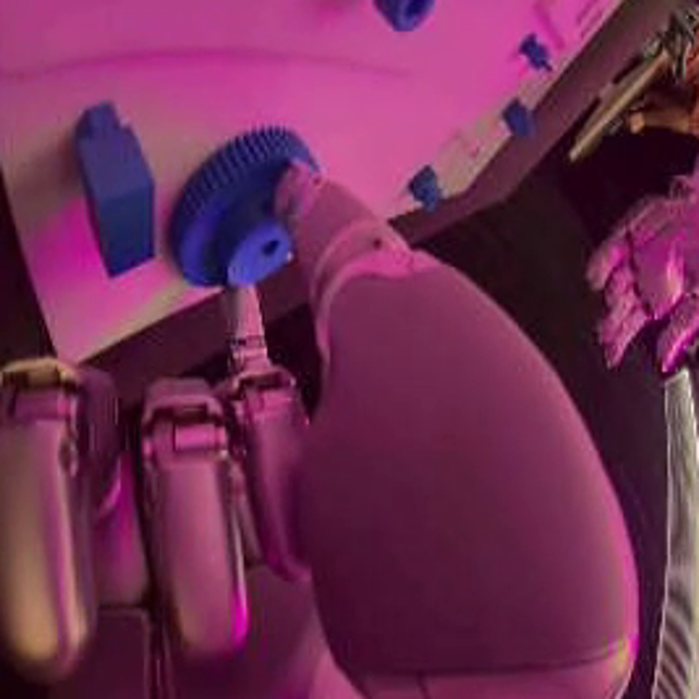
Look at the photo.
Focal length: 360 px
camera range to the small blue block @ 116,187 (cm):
5.6
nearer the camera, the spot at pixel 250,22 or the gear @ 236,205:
spot at pixel 250,22
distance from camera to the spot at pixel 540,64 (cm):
17.6
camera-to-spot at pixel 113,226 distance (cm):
6.1
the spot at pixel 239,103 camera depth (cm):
9.1
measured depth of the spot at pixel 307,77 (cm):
10.0
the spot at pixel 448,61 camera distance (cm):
14.4
